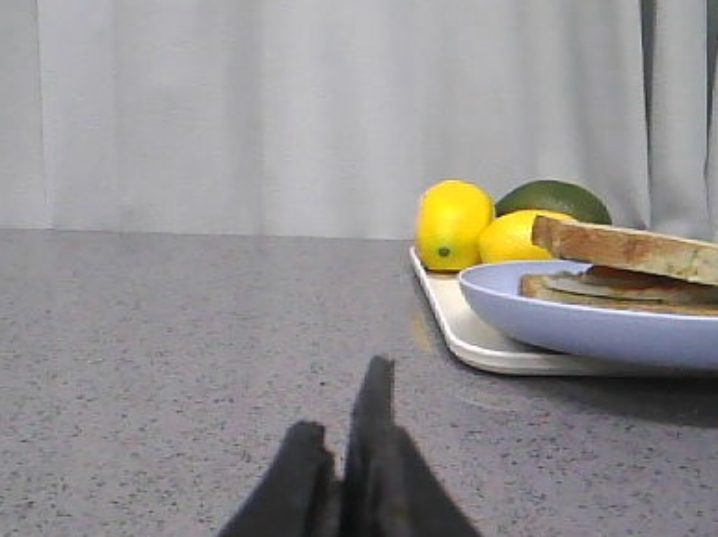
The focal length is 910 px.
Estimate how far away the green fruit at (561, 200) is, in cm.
66.4
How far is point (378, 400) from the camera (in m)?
0.126
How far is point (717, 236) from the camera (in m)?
0.824
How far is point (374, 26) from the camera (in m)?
0.757
